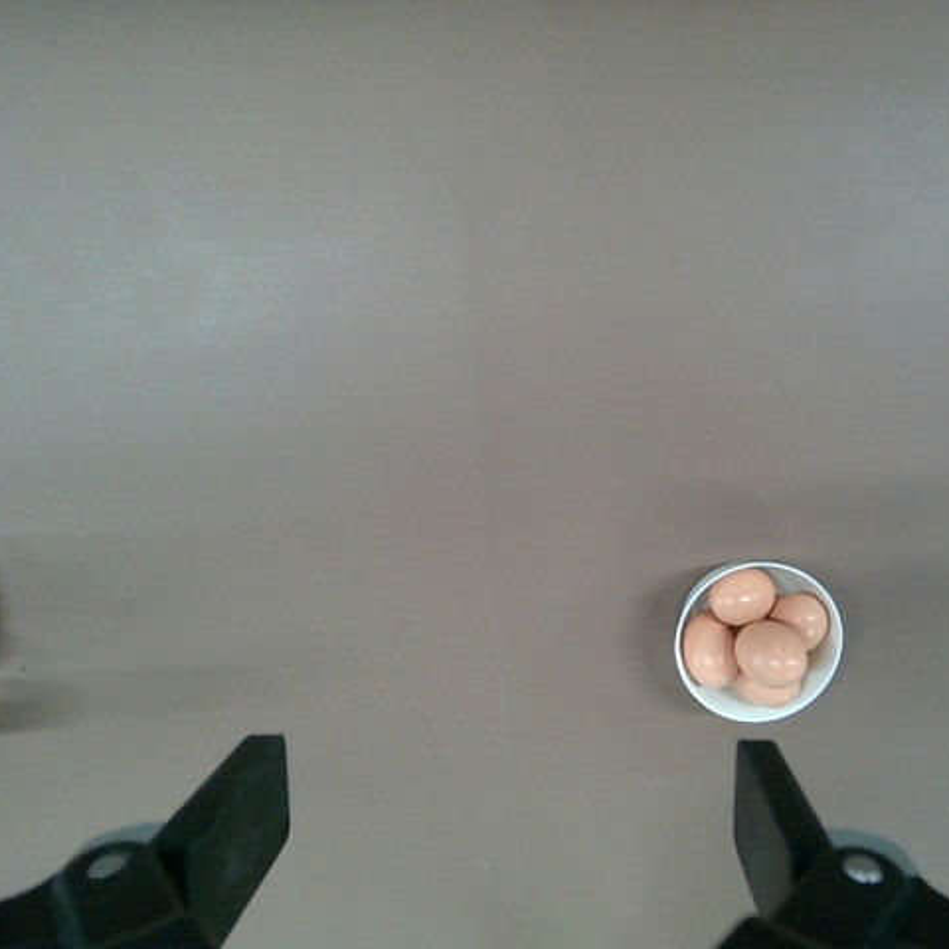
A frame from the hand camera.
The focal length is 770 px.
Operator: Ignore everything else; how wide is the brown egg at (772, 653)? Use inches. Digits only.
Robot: 1.8
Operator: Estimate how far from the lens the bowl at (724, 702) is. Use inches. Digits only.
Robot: 21.6
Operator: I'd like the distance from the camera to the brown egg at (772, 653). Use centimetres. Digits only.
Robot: 51.2
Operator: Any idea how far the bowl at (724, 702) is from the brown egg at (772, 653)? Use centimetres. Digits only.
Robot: 6.2
